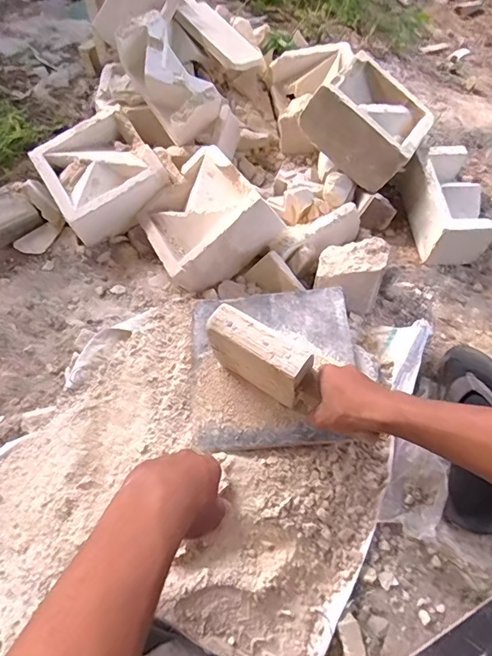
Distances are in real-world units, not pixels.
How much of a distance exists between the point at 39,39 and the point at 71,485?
1.255 m

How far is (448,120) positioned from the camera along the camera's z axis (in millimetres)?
1011

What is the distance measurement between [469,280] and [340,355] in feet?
1.098

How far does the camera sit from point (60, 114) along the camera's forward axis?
1.088 m

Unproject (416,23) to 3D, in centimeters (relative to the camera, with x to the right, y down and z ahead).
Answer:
(59.4, -106.5, 160.1)

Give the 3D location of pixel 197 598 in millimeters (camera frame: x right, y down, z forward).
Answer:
(-59, 325, 542)

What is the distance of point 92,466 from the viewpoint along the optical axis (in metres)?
0.640

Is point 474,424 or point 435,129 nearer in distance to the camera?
point 474,424

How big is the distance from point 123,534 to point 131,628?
0.176 feet

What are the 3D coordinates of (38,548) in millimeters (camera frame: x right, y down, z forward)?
(-273, 291, 594)

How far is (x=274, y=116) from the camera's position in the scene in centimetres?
102.5

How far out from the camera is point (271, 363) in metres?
0.561

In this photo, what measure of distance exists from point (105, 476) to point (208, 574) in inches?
7.71

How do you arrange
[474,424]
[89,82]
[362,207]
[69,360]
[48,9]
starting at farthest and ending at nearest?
1. [48,9]
2. [89,82]
3. [362,207]
4. [69,360]
5. [474,424]

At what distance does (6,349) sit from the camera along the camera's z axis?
30.98 inches

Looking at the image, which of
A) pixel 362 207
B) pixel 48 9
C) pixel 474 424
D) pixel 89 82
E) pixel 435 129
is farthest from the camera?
pixel 48 9

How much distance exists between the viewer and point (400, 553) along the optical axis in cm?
61.7

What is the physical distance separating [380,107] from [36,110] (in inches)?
32.44

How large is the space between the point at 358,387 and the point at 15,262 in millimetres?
697

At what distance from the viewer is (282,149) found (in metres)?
1.018

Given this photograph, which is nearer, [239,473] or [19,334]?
[239,473]

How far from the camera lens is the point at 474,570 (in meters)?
0.600

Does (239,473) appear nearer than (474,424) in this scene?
No
